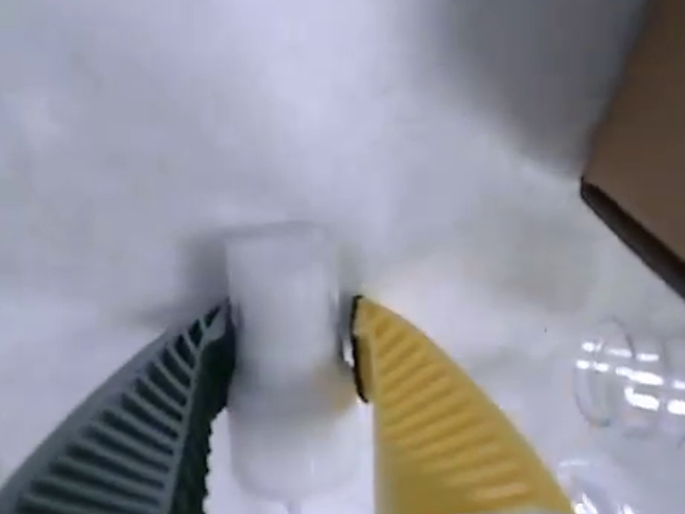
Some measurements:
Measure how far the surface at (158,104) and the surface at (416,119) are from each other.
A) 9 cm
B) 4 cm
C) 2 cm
B
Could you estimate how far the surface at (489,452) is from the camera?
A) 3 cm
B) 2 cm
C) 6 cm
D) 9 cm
D
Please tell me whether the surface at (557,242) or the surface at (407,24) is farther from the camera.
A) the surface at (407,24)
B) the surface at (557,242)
B
